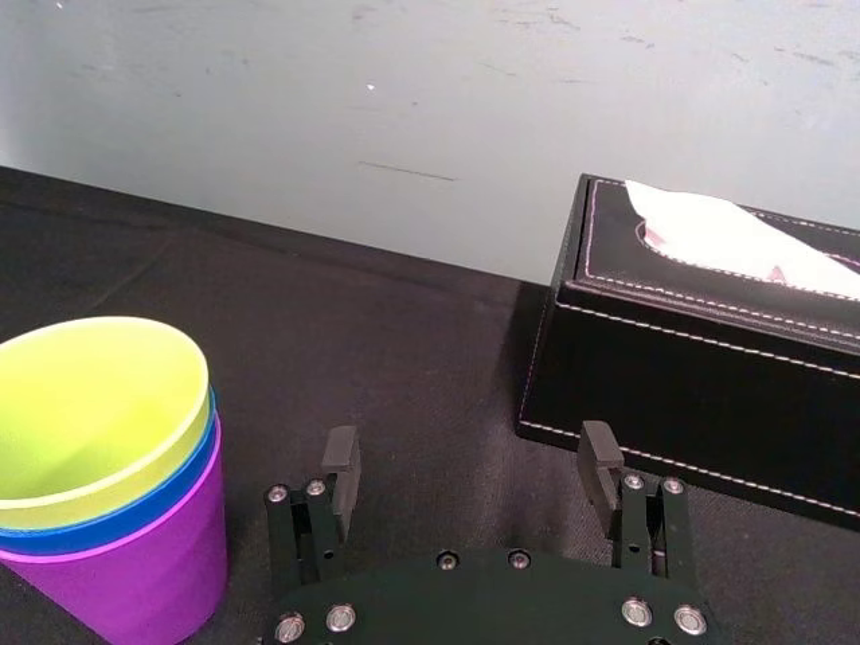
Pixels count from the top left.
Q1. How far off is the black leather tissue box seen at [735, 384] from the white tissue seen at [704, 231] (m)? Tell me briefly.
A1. Around 0.072m, point to point.

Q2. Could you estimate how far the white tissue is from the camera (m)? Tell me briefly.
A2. About 0.241m from the camera.

